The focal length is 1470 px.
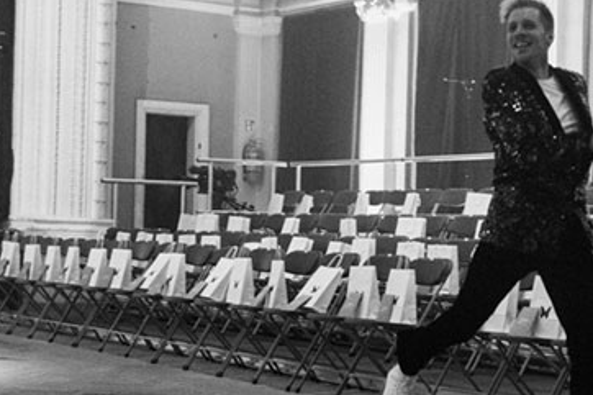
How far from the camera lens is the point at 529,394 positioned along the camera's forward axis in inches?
273

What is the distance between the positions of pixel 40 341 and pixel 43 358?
1.49 metres

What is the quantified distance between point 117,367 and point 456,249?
7.30 ft

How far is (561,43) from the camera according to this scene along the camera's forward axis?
16.1 metres

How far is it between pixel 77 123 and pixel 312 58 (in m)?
6.05

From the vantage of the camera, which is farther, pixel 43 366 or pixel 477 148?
pixel 477 148

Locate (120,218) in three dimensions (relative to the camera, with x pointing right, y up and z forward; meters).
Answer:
(-2.49, -0.30, 20.97)

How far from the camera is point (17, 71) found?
15776mm

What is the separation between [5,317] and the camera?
1338cm

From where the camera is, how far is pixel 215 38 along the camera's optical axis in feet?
71.4

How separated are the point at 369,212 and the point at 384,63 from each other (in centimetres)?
483

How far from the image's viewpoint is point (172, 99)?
21324mm

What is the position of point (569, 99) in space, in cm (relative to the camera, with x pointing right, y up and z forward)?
(88, 32, 471)

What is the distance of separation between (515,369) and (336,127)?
40.3 feet

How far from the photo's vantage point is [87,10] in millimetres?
15744

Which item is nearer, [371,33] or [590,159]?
[590,159]

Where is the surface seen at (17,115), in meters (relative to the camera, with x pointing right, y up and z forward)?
(-2.96, 0.87, 15.79)

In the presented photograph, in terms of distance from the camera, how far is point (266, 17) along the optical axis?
21924 mm

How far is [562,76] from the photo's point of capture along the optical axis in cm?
473

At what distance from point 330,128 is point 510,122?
15.7 metres

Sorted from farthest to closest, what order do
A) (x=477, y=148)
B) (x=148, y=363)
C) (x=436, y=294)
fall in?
(x=477, y=148) > (x=148, y=363) > (x=436, y=294)

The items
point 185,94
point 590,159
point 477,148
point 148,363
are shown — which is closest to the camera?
point 590,159

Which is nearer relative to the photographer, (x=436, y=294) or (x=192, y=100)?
(x=436, y=294)
